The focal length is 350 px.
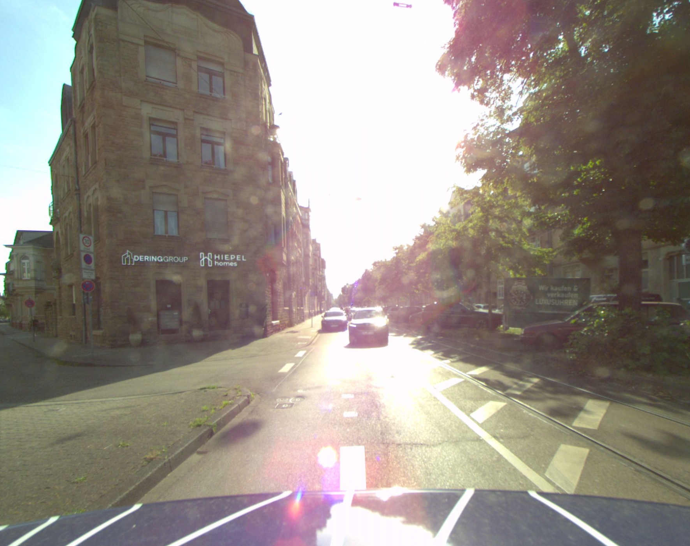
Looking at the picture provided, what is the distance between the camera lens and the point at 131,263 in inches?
641

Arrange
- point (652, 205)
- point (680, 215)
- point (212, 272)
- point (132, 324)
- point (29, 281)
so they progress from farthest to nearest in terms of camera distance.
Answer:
point (29, 281) → point (212, 272) → point (132, 324) → point (652, 205) → point (680, 215)

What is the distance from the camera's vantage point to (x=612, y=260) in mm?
7860

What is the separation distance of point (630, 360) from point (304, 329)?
22.5 meters

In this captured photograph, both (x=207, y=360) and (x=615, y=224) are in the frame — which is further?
(x=207, y=360)

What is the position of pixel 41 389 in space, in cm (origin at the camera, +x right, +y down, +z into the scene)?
(-720, 278, 825)

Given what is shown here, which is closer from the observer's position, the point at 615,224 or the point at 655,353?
the point at 655,353

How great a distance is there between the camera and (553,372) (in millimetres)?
7755

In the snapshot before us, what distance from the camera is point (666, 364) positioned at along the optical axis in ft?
18.7

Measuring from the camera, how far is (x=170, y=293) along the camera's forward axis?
1733cm

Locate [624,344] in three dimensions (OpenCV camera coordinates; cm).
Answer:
(547, 140, 673)

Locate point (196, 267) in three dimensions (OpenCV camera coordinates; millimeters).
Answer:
(-7255, -186, 17525)

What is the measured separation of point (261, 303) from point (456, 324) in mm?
10751

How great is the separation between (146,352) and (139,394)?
8132 mm

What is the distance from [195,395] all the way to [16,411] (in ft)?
9.68

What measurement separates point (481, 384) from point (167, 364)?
1024 cm

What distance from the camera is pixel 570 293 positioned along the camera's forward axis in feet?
37.6

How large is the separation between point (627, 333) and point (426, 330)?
48.0 feet

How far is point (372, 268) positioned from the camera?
2311 inches

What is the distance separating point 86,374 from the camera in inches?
423

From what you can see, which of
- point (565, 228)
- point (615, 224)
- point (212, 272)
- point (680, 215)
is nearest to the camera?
point (680, 215)

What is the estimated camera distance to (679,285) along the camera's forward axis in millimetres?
18765

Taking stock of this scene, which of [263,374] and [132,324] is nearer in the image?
[263,374]
